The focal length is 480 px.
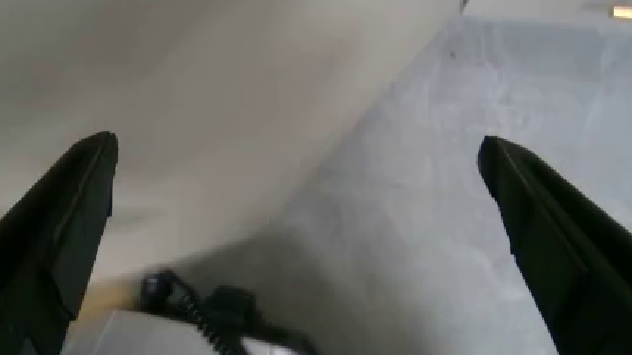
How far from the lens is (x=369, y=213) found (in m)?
0.743

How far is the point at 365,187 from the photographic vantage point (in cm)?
74.5

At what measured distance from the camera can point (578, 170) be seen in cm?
72.4

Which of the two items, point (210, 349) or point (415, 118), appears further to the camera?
point (415, 118)

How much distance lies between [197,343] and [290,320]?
26.8cm

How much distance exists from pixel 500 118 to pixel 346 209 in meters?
0.264

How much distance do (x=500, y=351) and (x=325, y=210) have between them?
0.319 metres

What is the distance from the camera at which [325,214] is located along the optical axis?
2.455 feet

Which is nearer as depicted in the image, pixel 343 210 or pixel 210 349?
pixel 210 349

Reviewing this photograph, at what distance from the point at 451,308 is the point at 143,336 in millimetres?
444

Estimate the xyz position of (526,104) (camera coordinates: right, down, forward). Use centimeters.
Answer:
(30.6, -10.7, 73.1)

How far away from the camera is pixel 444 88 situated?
2.435 feet

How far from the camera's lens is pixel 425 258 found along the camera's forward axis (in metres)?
0.734

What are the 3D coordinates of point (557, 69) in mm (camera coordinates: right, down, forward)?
(349, -158, 727)

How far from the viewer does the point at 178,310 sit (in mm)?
524

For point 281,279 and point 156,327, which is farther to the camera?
point 281,279

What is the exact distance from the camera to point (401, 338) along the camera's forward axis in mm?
737
